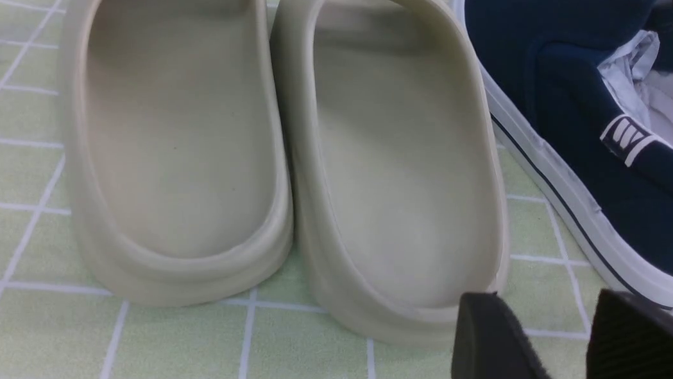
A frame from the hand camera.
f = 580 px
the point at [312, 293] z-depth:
0.23 m.
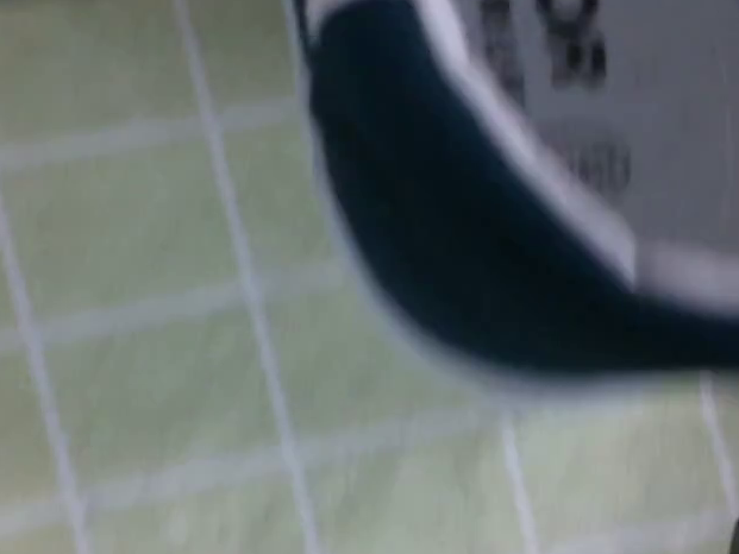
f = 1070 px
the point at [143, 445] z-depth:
0.23 m.
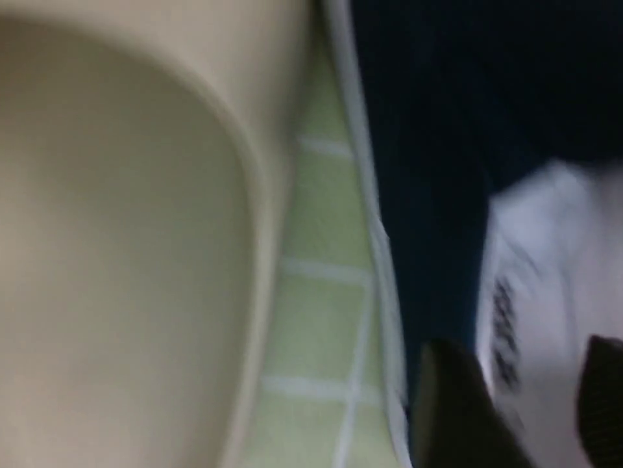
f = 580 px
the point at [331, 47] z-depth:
0.19 m.
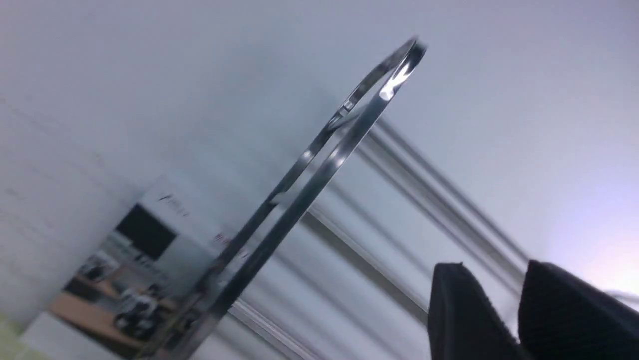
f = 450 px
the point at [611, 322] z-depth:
0.09 m.
